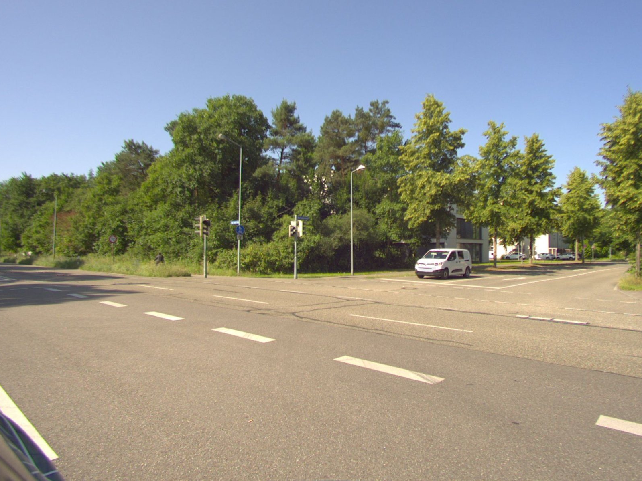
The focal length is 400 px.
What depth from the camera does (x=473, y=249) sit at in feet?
181

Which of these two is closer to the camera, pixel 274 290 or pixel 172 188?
pixel 274 290

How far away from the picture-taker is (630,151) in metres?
22.3

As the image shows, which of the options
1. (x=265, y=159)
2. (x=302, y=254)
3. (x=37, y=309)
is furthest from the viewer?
(x=265, y=159)

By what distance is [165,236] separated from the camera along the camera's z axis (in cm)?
3535

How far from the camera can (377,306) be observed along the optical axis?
1112cm

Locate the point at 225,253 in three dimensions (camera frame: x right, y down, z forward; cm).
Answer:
(-664, 85, 2832)

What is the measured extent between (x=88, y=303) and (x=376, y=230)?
24.5 meters

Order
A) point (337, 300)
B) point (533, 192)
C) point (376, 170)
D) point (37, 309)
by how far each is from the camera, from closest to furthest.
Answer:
point (37, 309), point (337, 300), point (376, 170), point (533, 192)

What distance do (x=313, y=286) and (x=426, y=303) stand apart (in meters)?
7.59

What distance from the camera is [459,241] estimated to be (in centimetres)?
5121

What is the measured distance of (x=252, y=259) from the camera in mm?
27070

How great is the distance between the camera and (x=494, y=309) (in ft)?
35.6

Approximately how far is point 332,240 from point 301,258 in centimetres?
282

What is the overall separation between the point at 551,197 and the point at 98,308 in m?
45.9

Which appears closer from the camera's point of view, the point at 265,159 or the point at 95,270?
the point at 95,270

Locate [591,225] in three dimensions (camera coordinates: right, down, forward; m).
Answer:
(35.68, -1.89, 51.57)

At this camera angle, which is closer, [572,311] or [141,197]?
[572,311]

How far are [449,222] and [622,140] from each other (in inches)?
470

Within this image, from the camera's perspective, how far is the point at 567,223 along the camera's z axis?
178 ft

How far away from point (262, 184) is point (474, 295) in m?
30.4

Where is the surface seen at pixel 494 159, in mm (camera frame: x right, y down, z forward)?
(16626, -7566, 37716)

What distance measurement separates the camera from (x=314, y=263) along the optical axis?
2947 cm
